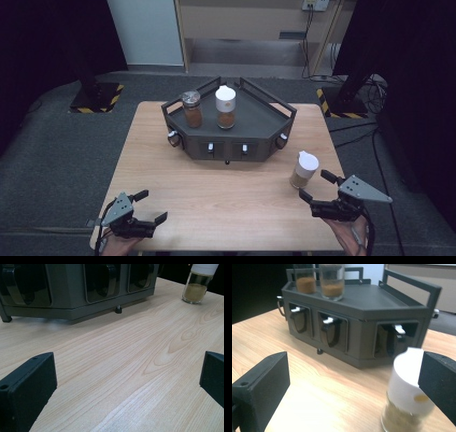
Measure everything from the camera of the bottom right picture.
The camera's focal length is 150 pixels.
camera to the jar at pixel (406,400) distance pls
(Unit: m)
~0.185 meters.
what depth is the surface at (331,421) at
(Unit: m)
~0.271 meters.
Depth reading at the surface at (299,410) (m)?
~0.287 meters.
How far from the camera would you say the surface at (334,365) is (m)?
~0.395 meters.
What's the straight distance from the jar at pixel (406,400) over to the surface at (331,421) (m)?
~0.147 meters.
